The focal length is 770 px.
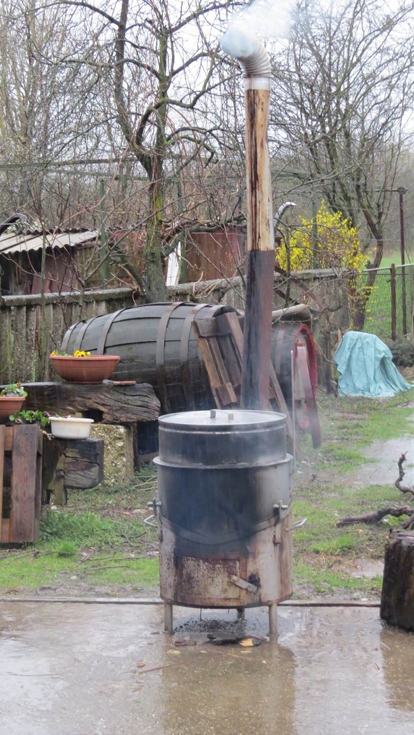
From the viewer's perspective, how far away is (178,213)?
9805 millimetres

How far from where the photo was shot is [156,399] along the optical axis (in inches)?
301

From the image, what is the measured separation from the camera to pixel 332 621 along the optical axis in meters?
4.12

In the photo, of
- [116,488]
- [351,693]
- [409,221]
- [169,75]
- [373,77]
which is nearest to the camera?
[351,693]

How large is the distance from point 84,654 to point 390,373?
10561mm

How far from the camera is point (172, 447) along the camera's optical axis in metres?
3.90

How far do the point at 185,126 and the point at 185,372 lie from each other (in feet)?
10.3

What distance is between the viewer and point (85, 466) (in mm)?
6324

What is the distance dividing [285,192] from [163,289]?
6.66 feet

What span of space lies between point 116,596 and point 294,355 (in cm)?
426

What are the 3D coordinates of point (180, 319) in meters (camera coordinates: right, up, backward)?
(-0.28, 0.51, -8.15)

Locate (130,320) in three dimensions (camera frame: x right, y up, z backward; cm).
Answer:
(-83, 51, -838)

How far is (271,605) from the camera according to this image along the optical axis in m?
3.88

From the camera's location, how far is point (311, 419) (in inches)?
340

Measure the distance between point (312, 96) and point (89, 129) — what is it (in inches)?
239

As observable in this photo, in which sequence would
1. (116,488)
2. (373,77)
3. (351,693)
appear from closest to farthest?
(351,693)
(116,488)
(373,77)

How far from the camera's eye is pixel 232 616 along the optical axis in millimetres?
4270

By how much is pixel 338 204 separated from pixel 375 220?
1.42 metres

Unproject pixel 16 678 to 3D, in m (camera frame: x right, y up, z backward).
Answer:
(-0.86, -1.40, -3.47)

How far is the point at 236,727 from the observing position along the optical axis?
3.00 m

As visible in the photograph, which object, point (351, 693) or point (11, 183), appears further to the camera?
point (11, 183)

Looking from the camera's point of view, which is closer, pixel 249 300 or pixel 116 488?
pixel 249 300
